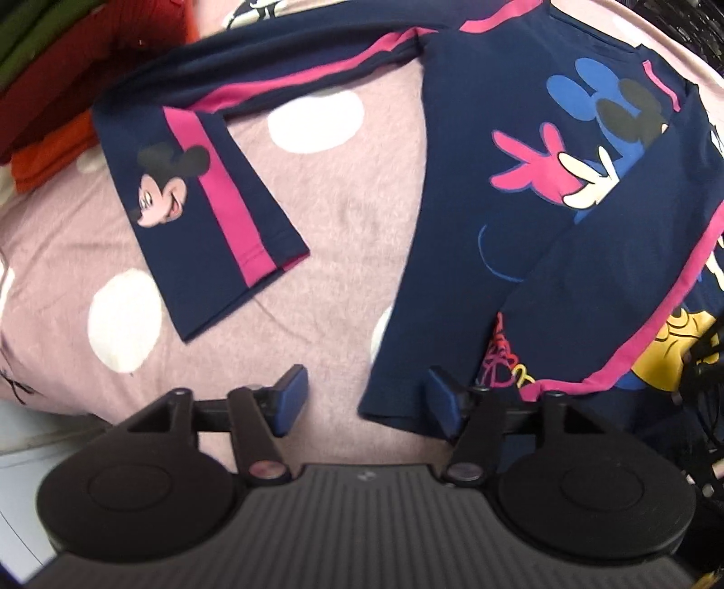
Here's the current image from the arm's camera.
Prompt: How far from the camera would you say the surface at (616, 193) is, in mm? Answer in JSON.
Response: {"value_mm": 212}

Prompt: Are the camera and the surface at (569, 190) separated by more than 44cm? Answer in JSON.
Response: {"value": false}

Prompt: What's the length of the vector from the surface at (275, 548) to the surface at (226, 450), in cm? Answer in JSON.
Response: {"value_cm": 15.0}

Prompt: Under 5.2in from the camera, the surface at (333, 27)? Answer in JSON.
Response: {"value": false}

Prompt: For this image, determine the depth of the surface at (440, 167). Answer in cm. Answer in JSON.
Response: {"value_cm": 21.7}

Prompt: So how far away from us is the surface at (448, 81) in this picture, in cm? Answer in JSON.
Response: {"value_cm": 22.8}

